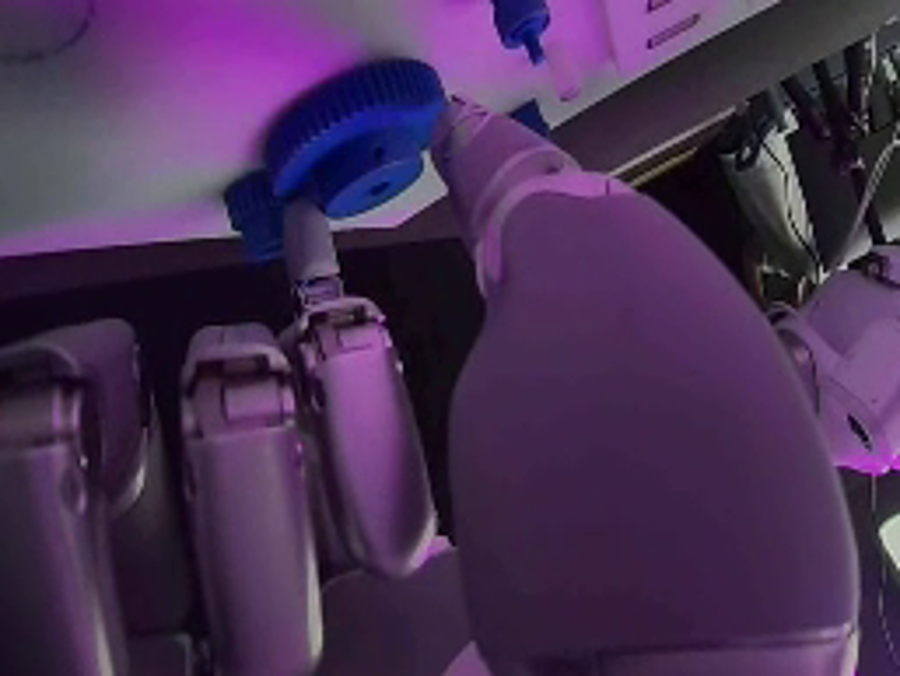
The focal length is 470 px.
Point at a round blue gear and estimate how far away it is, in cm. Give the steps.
Pixel: (351, 141)
Endpoints: (276, 181), (442, 98)
Size in the image = sqrt((442 - 276)^2 + (181 - 98)^2) = 186 px
Actual size: about 5.3 cm
Distance from the camera = focal length * actual size / size in the image = 470 * 5.3 / 186 = 13.4 cm
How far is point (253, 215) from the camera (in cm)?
14.8
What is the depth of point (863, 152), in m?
0.546
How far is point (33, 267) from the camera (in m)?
0.134
